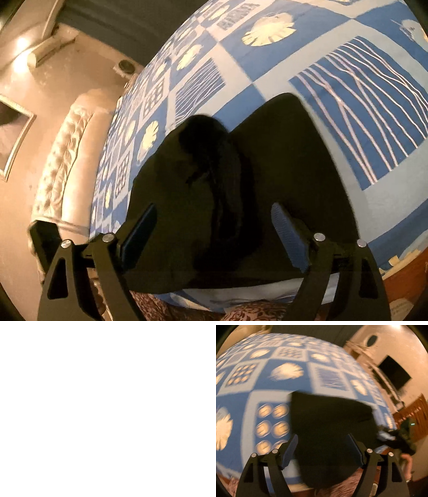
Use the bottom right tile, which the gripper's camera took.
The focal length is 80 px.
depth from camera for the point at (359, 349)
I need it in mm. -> approx. 1629 mm
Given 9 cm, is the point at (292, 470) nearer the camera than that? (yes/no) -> no
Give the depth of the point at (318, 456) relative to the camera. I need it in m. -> approx. 0.173 m
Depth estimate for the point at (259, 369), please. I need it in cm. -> approx. 23.9 cm
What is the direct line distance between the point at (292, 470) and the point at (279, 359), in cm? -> approx. 47.7 cm
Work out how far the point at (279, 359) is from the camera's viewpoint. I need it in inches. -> approx. 12.5 in
